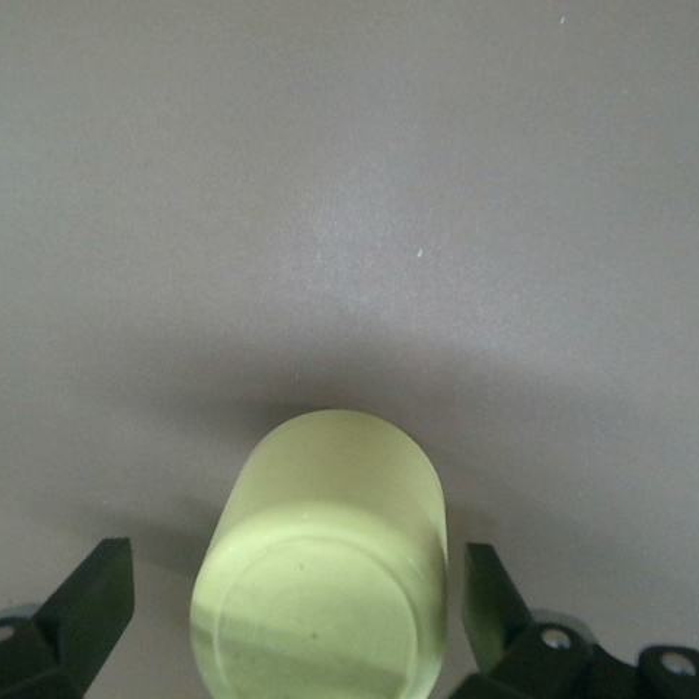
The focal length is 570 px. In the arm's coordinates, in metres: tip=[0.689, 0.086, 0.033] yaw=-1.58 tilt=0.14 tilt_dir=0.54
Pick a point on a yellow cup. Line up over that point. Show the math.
Yellow cup: pixel (318, 603)
Where the gripper would land: (303, 556)
Error right in the picture ~ 0.009 m
Error up in the picture ~ 0.007 m (measured parallel to the ground, though from here the point appears below the landing spot)
Picture right, in the arm's axes = (cos(yaw), sin(yaw)) = (cos(-1.58), sin(-1.58)) = (-0.009, -1.000)
Picture up, in the arm's axes = (-sin(yaw), cos(yaw)) = (1.000, -0.009)
Move = error right * picture right + error up * picture up = 0.009 * (-0.009, -1.000) + 0.007 * (1.000, -0.009) = (0.007, -0.009) m
New position = tip + move = (0.689, 0.086) + (0.007, -0.009) = (0.696, 0.077) m
Distance to move = sqrt(0.007**2 + (-0.009)**2) = 0.011 m
Lined up before moving (within 0.02 m)? 0.011 < 0.02, so yes
